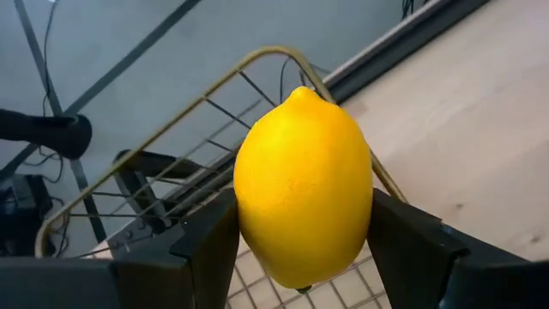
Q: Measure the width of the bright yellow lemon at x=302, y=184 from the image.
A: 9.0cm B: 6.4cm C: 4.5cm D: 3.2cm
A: C
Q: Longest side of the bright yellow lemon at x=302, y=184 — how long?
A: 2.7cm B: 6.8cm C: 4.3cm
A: B
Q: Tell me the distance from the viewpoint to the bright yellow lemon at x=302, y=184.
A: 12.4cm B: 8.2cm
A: B
